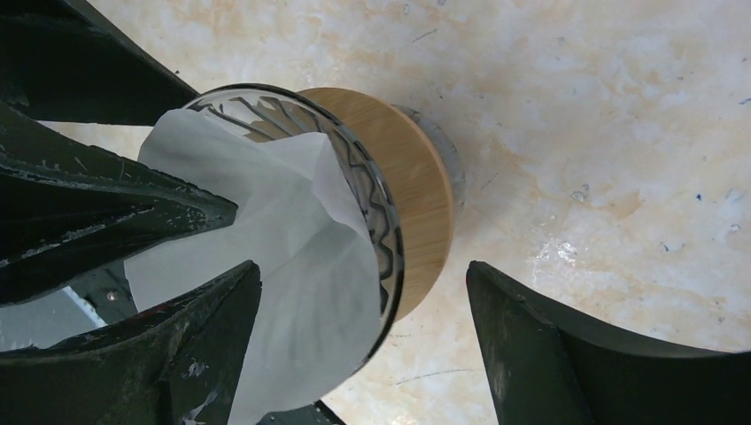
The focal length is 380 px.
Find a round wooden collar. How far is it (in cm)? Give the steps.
Position in the image: (395, 141)
Edges: (356, 92), (436, 280)
Size in pixels = √((436 − 356)² + (280 − 92)²) = 204 px
Real size ≈ 9.0 cm
Depth = focal length × real size ÷ size in pixels = 380 × 9.0 ÷ 204 = 16.8 cm
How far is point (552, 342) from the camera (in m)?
0.082
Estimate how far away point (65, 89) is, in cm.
14.6
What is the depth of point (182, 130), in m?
0.130
